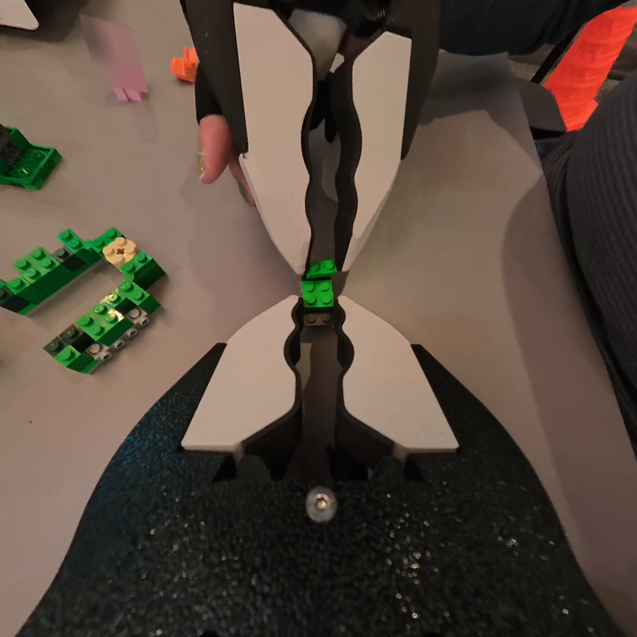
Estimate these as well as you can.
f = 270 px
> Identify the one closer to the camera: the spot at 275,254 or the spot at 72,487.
The spot at 72,487.
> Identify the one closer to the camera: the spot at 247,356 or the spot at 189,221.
The spot at 247,356.
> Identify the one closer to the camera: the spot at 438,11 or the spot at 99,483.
The spot at 99,483.
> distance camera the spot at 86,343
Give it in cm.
13.3 cm.
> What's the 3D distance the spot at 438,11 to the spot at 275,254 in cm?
12.8 cm.
